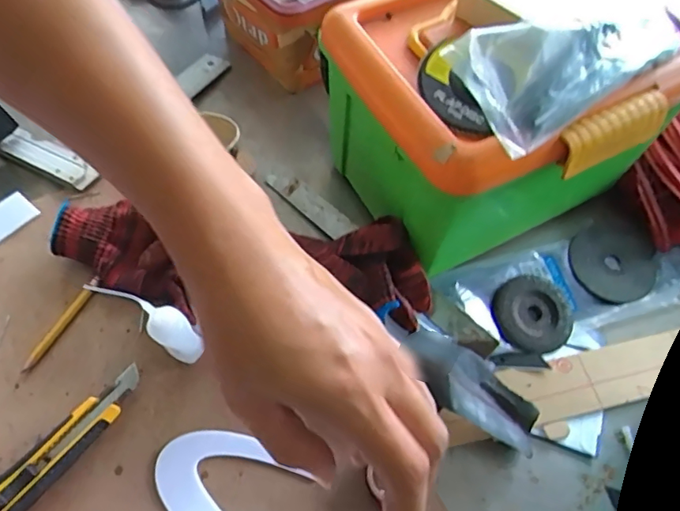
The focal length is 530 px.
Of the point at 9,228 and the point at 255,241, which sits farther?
the point at 9,228

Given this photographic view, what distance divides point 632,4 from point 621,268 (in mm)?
747

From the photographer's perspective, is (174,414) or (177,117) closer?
(177,117)

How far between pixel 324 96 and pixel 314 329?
464 mm

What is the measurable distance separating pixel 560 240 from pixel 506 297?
0.108m

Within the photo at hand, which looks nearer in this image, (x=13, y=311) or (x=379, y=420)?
(x=379, y=420)

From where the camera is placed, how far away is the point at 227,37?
2.331ft

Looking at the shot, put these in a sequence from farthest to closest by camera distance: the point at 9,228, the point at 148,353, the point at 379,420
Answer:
the point at 9,228 → the point at 148,353 → the point at 379,420

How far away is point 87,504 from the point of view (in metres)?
0.409

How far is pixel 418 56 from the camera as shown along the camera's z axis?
43.1 cm

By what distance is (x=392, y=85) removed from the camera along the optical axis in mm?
404

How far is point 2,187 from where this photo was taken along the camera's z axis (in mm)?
575

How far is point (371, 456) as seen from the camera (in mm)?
231

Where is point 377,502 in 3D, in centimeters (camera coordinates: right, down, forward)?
(2.9, 19.1, 41.2)

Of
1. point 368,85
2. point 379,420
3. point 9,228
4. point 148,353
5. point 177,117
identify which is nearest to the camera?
point 379,420

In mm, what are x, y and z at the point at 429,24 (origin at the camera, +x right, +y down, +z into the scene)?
(74, -191, 442)

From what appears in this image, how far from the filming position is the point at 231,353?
24.2 cm

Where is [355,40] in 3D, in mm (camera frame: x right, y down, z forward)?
(12, -173, 430)

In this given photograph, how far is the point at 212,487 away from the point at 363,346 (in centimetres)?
25.2

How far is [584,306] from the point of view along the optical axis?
52.9cm

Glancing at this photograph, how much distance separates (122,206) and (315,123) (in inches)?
9.93

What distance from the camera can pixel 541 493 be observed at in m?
0.443

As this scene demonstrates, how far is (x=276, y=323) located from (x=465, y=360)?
268 mm
